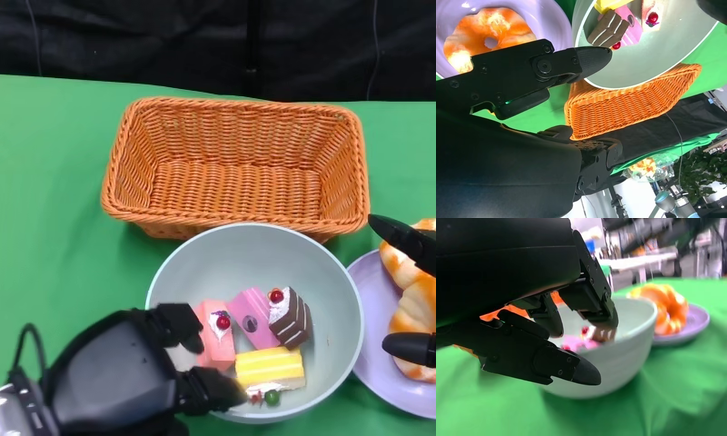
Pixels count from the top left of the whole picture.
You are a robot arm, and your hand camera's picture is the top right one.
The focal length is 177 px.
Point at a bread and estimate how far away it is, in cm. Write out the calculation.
Position in the image: (486, 34)
Endpoints: (444, 54), (522, 18)
Size in the image = sqrt((522 - 444)^2 + (54 - 18)^2) = 86 px
True size: about 9.7 cm
Depth = focal length * true size / size in the image = 177 * 9.7 / 86 = 20.0 cm
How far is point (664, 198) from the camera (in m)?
1.361
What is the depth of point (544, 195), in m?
0.065
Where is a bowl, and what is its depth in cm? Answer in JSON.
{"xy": [663, 59], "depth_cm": 29.0}
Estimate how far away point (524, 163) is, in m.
0.061
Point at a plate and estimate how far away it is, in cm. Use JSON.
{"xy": [545, 18], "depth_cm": 23.8}
